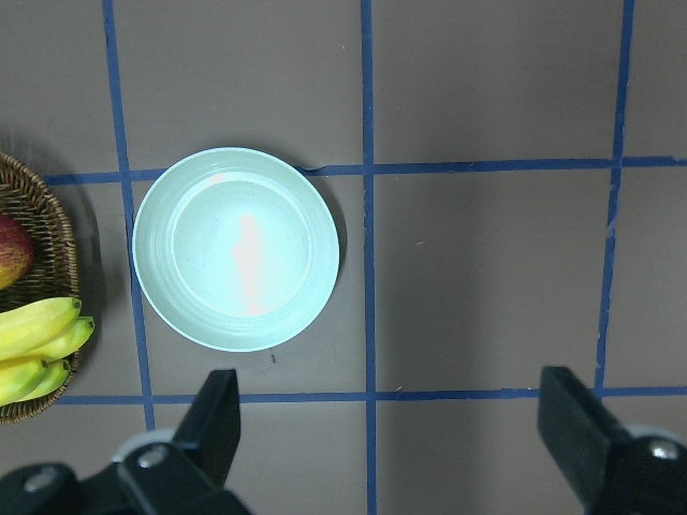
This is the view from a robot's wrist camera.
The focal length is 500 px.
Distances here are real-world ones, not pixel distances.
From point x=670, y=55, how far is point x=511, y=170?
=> 176 millimetres.
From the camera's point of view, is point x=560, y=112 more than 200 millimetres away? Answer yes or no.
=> Yes.
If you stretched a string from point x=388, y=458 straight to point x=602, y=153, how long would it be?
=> 381 millimetres.
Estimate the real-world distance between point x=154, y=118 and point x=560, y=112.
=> 386 millimetres.
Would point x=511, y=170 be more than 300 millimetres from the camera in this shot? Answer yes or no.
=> Yes.
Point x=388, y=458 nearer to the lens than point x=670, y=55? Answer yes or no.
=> No.
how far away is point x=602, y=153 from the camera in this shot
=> 479 millimetres.
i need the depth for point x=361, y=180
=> 487 millimetres.
